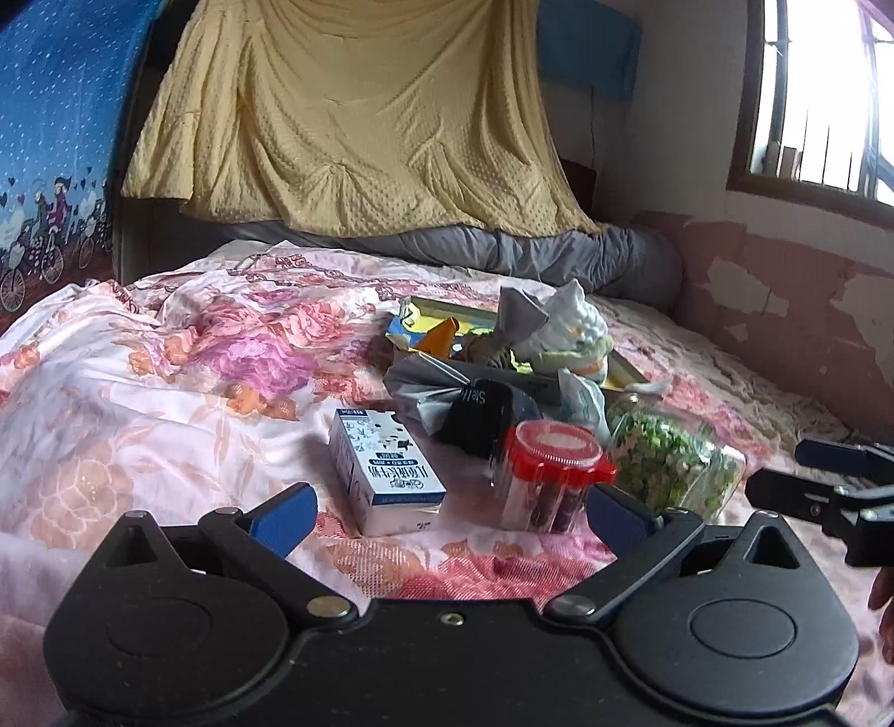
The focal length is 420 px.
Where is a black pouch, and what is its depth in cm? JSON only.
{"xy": [484, 411], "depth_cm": 37.0}
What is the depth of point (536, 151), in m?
1.43
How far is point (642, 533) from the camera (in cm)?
9.7
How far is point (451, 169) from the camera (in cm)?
129.6
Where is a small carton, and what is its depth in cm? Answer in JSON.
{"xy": [386, 476], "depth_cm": 26.9}
